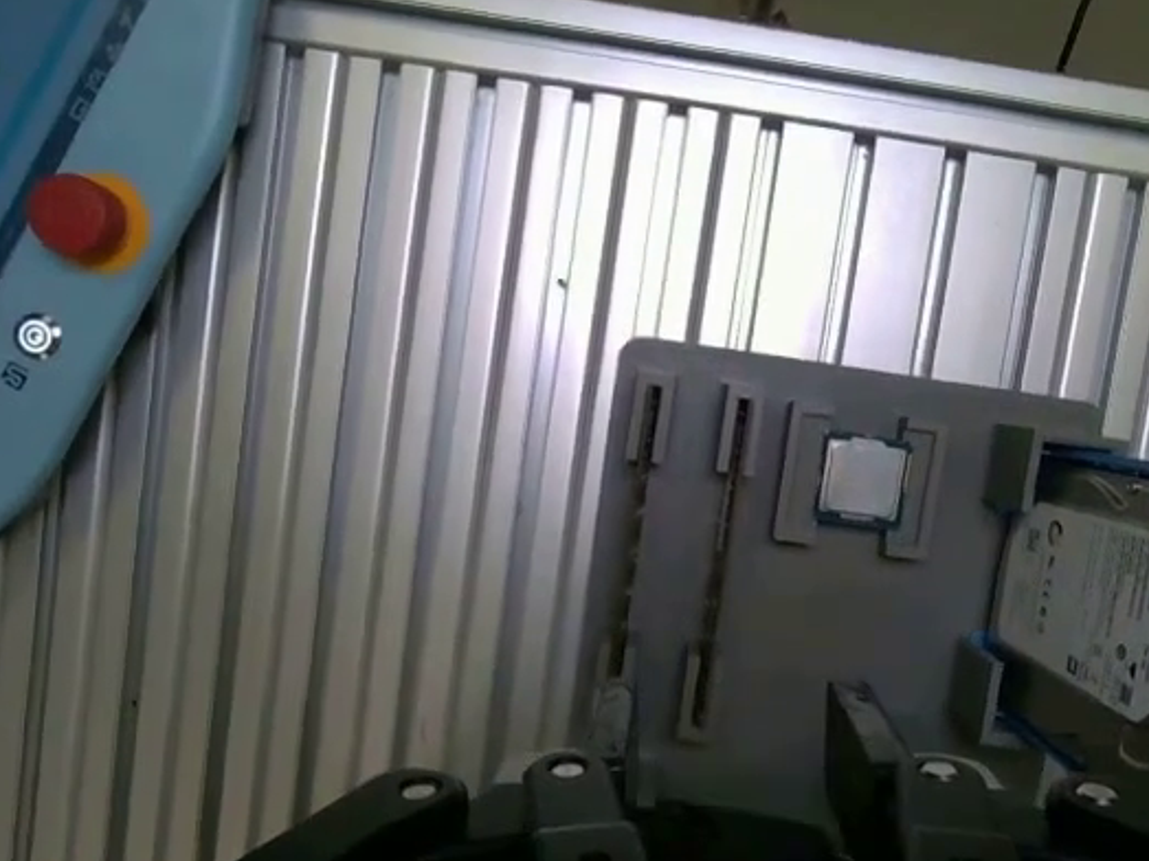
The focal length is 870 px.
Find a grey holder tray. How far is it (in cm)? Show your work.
Pixel: (818, 609)
Edge pixels: (594, 560), (985, 617)
Size in the image = sqrt((985 - 594)^2 + (617 - 560)^2) = 395 px
True size: about 16.8 cm
Depth = focal length * true size / size in the image = 870 * 16.8 / 395 = 37.0 cm
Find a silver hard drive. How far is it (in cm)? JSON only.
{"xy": [1123, 609], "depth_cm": 27.6}
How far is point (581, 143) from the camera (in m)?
0.359
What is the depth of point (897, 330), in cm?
36.7
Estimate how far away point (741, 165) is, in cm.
36.0
